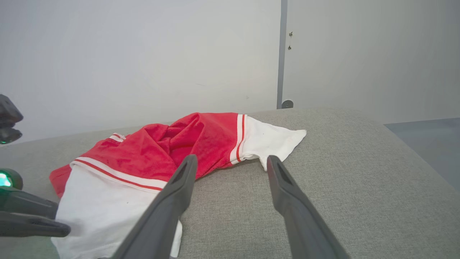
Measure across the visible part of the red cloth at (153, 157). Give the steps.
Physical span ≈ 20.2 cm
Opposite edges: (95, 173), (244, 133)
Span in the image = √((244 - 95)² + (173 - 133)²) = 154 px
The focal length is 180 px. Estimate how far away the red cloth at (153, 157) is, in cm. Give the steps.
Depth = focal length × physical span / span in the image = 180 × 20.2 / 154 = 23.6 cm
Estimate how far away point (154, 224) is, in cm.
6.4
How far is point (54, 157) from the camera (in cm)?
35.5
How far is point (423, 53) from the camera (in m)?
0.564
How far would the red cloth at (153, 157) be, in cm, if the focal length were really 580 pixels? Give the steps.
Depth = focal length × physical span / span in the image = 580 × 20.2 / 154 = 76.1 cm
